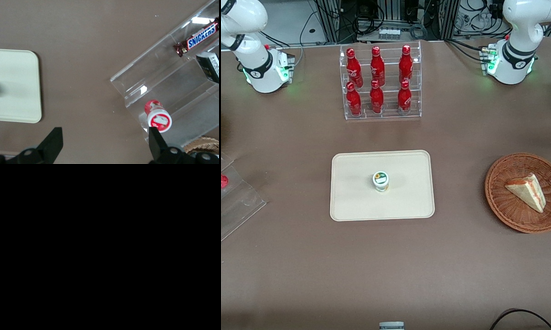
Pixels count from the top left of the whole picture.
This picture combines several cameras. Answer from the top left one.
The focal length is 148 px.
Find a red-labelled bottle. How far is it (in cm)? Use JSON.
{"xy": [157, 115], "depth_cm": 33.9}
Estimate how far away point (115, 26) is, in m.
0.466
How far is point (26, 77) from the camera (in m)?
0.515
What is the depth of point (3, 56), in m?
0.504
